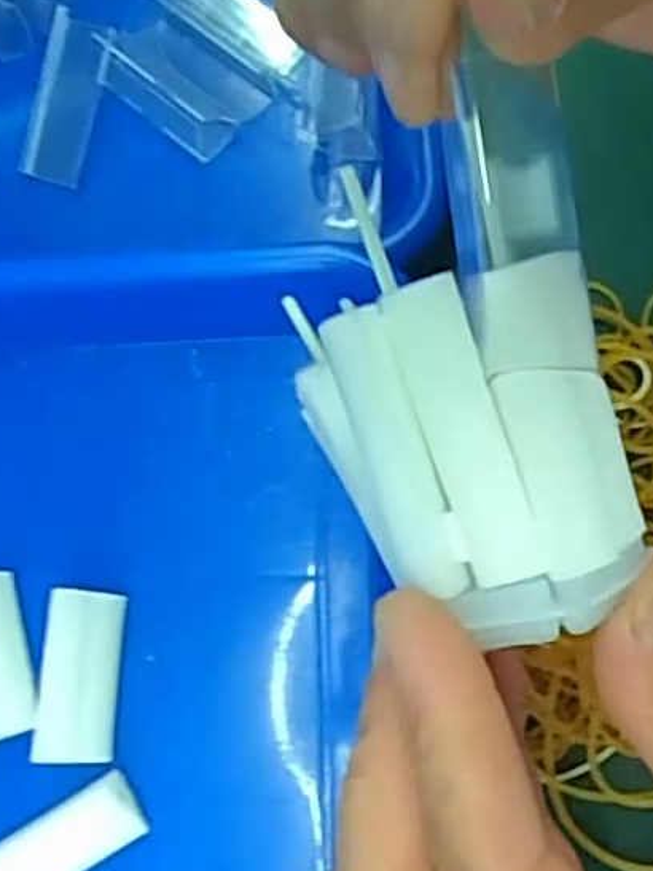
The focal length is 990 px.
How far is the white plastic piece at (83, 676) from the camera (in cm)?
27.0
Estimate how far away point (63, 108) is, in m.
0.324
